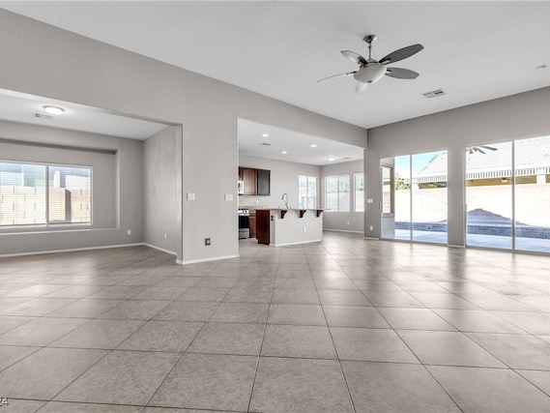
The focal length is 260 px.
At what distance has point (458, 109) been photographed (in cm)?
668

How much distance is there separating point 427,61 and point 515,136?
325 cm

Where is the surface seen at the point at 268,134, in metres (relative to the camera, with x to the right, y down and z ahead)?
(-0.20, -1.87, 6.82)

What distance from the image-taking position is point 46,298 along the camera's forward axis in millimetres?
2865

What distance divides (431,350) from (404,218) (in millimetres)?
6486

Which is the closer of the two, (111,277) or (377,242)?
(111,277)

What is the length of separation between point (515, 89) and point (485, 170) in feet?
5.77

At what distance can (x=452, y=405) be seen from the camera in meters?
1.37

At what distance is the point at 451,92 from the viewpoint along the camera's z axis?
18.7ft

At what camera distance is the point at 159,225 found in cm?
647

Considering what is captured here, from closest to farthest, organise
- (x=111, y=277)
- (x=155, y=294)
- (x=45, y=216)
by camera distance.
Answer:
(x=155, y=294) → (x=111, y=277) → (x=45, y=216)

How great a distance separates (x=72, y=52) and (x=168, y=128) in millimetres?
2710

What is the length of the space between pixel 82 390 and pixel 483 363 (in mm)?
2456

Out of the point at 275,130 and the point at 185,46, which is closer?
the point at 185,46

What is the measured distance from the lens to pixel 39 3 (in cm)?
289

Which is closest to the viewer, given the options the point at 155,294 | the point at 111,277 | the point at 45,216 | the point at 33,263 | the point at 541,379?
the point at 541,379

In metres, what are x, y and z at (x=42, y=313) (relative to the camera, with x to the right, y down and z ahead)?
(-2.28, 1.05, 2.45)

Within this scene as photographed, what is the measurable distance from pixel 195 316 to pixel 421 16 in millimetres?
4411

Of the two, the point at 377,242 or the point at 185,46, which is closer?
the point at 185,46

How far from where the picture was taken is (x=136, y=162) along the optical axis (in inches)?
286

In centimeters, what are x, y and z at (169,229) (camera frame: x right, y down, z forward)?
(-250, 55, 604)

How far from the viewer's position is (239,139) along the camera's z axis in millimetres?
7457

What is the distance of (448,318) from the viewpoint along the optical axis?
8.11 ft
